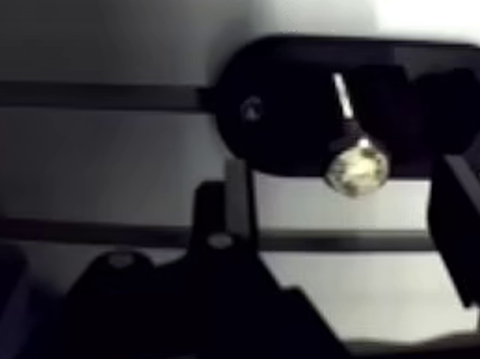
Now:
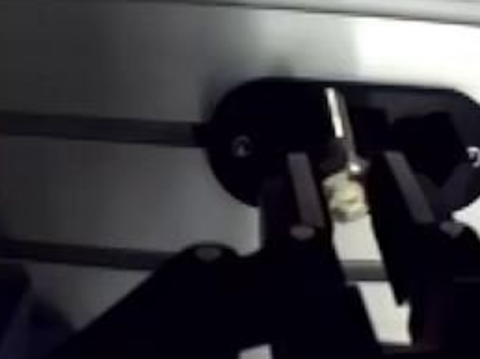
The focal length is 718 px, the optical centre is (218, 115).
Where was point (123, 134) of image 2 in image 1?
[124, 102]
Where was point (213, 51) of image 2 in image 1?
[218, 9]
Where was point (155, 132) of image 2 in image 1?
[158, 99]
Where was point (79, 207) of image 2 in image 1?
[79, 181]
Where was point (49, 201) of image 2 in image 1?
[47, 176]
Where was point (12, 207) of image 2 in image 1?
[7, 184]
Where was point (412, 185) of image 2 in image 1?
moved
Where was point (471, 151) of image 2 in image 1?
out of view
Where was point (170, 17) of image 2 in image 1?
out of view
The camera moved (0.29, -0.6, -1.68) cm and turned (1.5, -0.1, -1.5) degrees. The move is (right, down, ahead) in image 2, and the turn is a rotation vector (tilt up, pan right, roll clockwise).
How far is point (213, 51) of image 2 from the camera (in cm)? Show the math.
Same point in image 1: (218, 9)
Lens distortion: small
Without the rotation = (218, 9) rotated by (-1.5, 0.1, 1.5) degrees = (222, 28)
Disparity in y = 28 − 51 = -23 px
Pixels from centre = 28 − 115 = -87 px
Depth = (focal length × move down − pixels from centre × move ahead) ÷ disparity = (718 × (-0.6) − (-87) × (-1.68)) ÷ (-23) = (-430.8 − 146.16) ÷ (-23) = -576.96 ÷ (-23) = 25.1 cm
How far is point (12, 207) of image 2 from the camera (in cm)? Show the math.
Same point in image 1: (7, 184)
Lens distortion: too large to triangulate
Depth ≈ 25.7 cm
